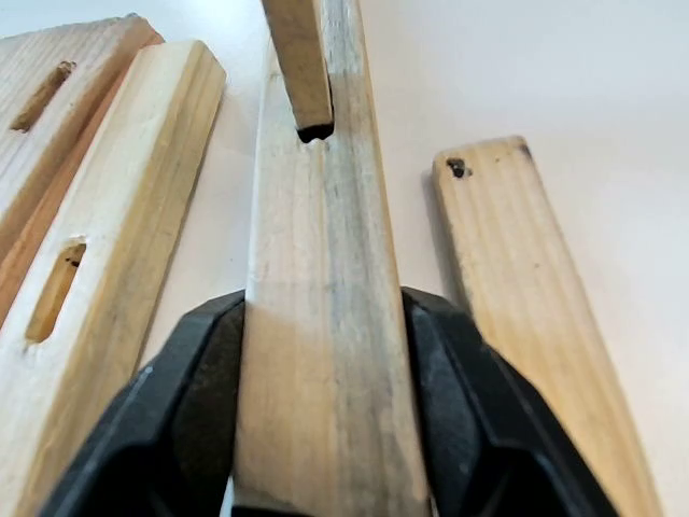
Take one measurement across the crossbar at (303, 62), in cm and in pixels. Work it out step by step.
True size ≈ 1.2 cm
Opposite edges: (280, 65), (326, 60)
Size in pixels = √((326 − 280)² + (65 − 60)²) = 46 px
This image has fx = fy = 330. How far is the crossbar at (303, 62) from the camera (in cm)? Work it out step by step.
Distance from the camera = focal length × true size ÷ size in pixels = 330 × 1.2 ÷ 46 = 8.6 cm
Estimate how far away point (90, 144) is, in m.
0.131
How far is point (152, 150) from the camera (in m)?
0.123
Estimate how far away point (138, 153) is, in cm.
12.3
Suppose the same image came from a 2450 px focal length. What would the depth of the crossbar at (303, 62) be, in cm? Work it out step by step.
Distance from the camera = focal length × true size ÷ size in pixels = 2450 × 1.2 ÷ 46 = 63.9 cm
